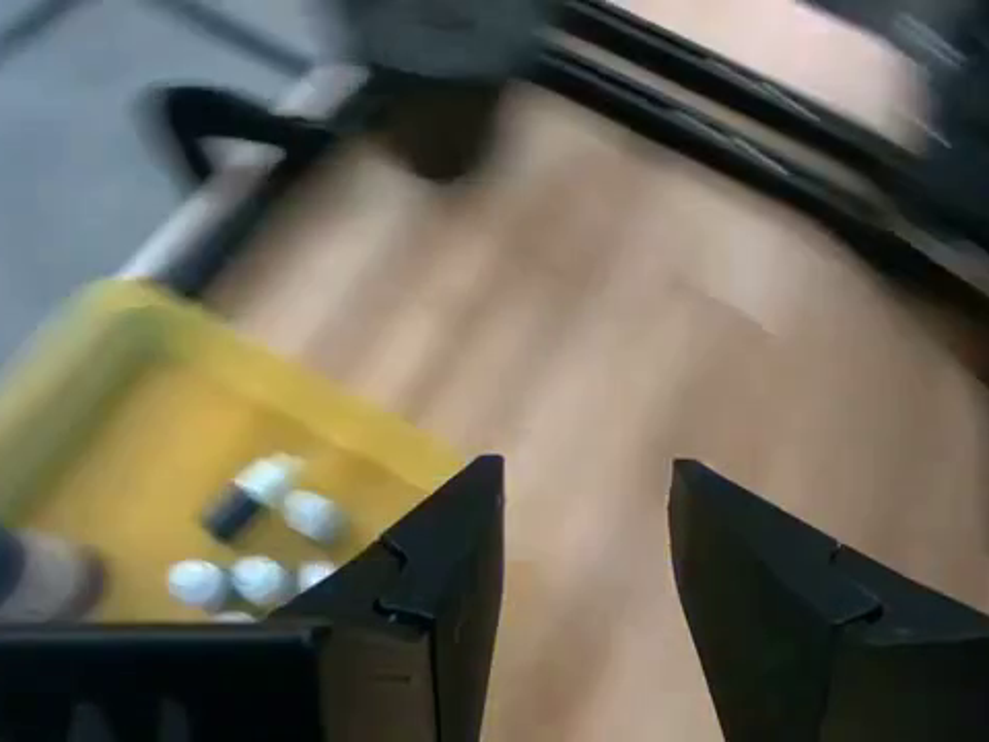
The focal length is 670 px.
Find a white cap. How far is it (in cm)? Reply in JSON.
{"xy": [314, 516], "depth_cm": 30.4}
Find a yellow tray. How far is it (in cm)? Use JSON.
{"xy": [104, 444], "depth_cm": 31.4}
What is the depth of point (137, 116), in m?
1.389
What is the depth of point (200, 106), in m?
0.349
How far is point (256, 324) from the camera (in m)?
0.351
